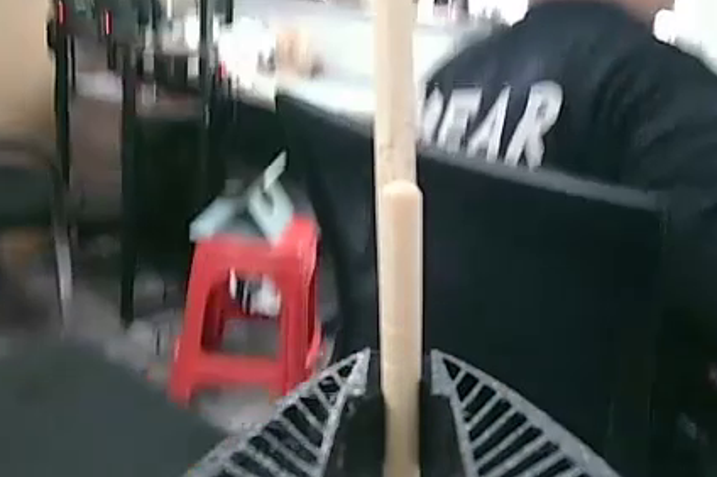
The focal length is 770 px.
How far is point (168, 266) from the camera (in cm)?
186.9
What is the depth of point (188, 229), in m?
1.783
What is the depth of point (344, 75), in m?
1.811
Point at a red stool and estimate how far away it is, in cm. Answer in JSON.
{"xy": [286, 263], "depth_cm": 147.1}
